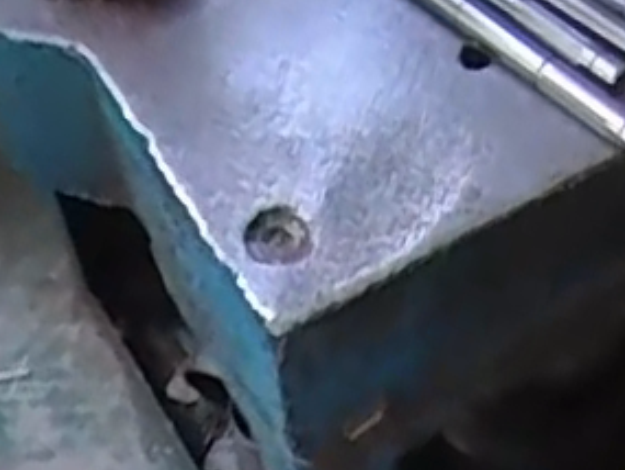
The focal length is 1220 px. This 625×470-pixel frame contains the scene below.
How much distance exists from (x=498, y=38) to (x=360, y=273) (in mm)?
104

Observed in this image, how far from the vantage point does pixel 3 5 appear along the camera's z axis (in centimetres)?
45.7

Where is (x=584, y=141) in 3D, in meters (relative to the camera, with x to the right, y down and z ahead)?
(0.091, -0.031, 0.401)

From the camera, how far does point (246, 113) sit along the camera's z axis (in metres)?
0.421

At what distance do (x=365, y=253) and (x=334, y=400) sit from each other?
2.31 inches

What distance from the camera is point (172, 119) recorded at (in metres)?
0.419

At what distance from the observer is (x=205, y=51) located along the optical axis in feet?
1.441

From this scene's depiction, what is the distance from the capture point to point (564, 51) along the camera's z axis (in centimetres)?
41.6

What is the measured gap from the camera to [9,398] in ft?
2.865

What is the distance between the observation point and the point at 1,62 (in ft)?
1.516

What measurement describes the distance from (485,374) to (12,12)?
0.218 metres

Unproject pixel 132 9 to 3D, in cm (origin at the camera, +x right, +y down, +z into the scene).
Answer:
(-6.4, -8.2, 45.4)

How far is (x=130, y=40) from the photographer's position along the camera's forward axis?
0.447 m

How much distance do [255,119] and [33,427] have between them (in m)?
0.499

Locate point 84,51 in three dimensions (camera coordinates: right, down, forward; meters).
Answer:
(-0.079, -0.065, 0.443)

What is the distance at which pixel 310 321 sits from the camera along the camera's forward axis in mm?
373

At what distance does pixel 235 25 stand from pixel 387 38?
0.177 ft

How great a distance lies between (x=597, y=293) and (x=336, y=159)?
119mm
